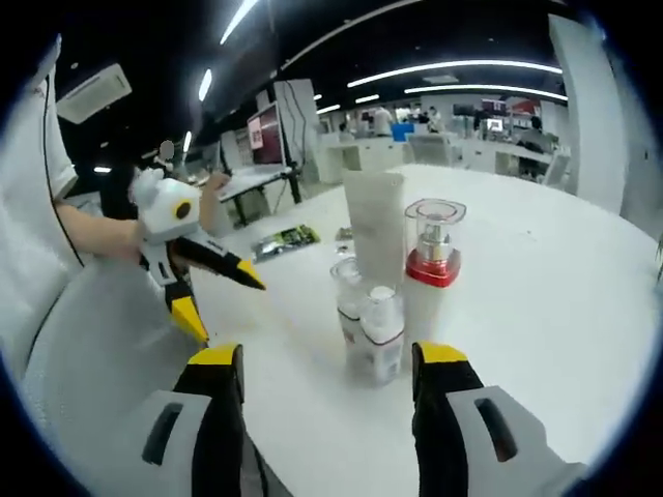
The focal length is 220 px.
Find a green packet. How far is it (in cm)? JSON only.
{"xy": [288, 240], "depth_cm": 51.9}
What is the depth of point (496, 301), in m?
0.232
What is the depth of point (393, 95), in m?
4.140
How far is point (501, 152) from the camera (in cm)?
150.9
